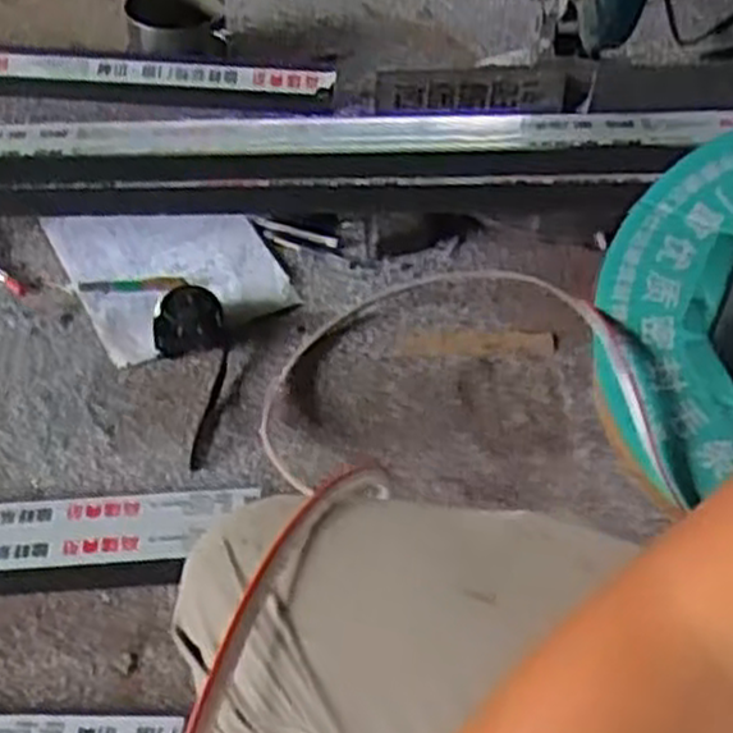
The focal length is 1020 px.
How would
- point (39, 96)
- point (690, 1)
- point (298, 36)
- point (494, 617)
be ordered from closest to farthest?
1. point (494, 617)
2. point (39, 96)
3. point (298, 36)
4. point (690, 1)

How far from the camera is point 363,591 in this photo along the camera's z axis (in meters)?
0.54

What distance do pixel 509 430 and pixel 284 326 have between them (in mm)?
256

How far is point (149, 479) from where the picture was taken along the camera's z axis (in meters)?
0.92

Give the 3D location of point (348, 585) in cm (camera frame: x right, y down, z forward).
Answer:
(-1.0, 11.5, 54.2)

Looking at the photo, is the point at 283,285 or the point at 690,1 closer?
the point at 283,285

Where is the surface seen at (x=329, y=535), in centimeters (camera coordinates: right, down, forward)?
(-2.1, 9.4, 57.4)

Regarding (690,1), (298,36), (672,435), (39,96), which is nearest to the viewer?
(672,435)

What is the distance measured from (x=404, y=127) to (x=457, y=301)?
19.0cm

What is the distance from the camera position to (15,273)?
107.7 centimetres

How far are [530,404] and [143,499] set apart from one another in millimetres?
379

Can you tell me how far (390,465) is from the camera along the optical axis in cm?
94.4

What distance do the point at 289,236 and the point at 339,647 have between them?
0.66m

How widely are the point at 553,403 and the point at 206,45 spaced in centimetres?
62.5

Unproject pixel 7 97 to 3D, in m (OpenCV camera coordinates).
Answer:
(-0.449, -0.336, 1.241)

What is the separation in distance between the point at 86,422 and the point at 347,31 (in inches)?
28.32

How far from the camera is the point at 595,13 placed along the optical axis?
100.3 cm

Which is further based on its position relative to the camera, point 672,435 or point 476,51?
point 476,51

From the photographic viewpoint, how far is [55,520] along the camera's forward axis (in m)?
0.85

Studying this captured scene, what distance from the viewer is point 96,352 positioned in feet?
3.31

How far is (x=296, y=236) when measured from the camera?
1117 mm

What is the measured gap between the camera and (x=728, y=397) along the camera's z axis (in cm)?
89.9

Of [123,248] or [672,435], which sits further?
[123,248]
